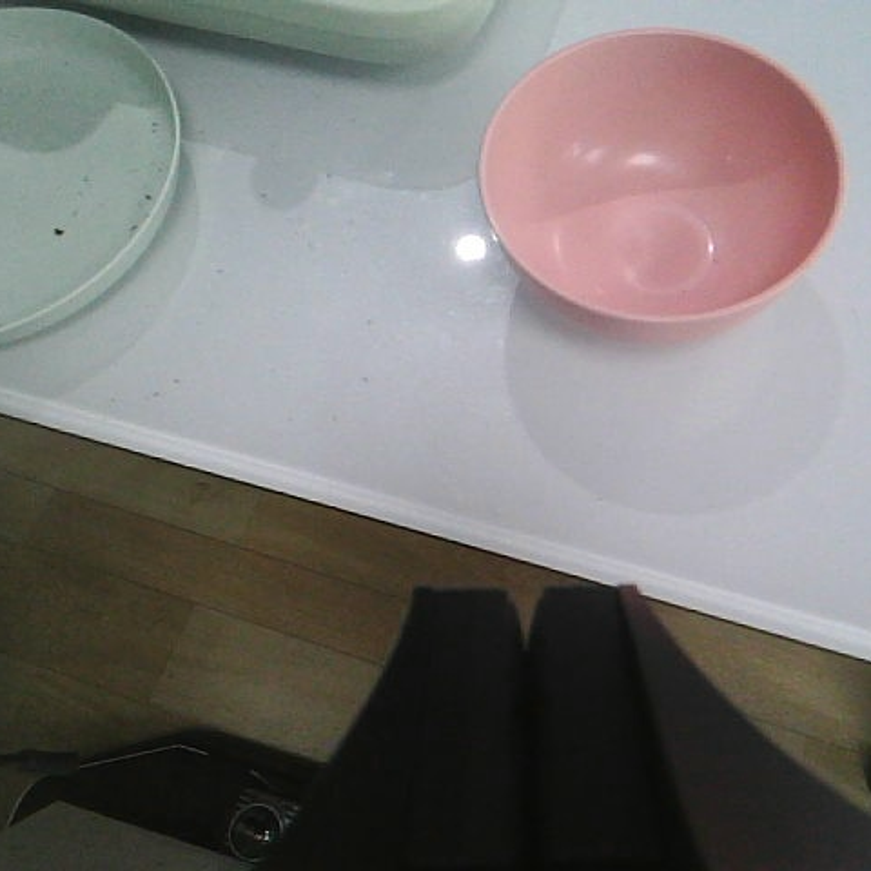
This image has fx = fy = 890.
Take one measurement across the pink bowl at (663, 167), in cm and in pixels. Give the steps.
True size ≈ 13.3 cm
Edges: (479, 176), (841, 176)
Size in pixels = 841 − 479 = 362 px
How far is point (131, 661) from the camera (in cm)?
109.3
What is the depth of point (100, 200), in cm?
40.0
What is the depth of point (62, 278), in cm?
38.3
